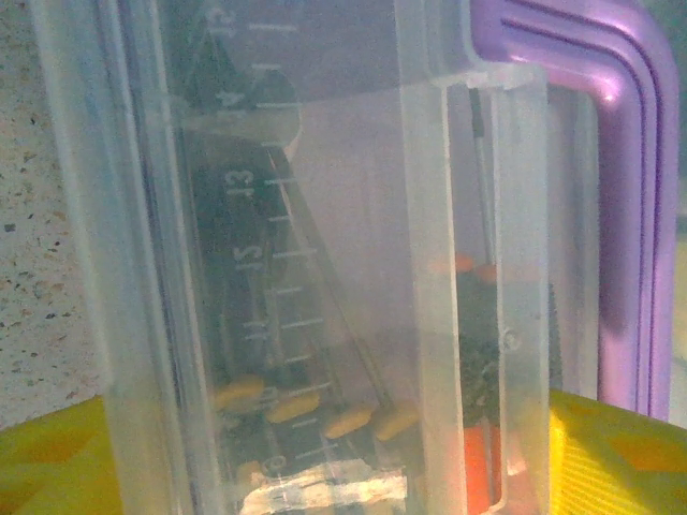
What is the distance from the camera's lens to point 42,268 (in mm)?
146

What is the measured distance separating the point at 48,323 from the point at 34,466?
107 millimetres

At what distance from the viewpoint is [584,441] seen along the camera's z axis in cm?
7.0

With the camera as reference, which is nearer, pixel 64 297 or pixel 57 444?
pixel 57 444

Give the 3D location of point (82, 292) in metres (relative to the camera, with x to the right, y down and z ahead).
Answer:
(-0.097, 0.013, 0.154)

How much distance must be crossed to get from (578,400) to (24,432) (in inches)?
3.98

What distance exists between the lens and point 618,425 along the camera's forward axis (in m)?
0.071

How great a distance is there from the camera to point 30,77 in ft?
0.460

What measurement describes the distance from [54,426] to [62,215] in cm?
10.2

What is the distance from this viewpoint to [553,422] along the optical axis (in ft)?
0.256

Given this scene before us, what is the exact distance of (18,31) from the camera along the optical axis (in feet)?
0.452

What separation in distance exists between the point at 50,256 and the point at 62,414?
0.093 m

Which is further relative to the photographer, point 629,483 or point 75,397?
point 75,397

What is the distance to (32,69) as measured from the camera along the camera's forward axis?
0.461ft

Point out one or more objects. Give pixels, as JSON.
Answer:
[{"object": "screwdrivers", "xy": [295, 406]}, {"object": "purple handle", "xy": [628, 193]}, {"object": "clear lid", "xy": [323, 193]}]

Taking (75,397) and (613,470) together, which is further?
(75,397)

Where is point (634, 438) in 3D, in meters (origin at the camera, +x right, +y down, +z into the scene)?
(0.048, 0.030, 0.069)

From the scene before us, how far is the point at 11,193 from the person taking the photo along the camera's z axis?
0.140 meters
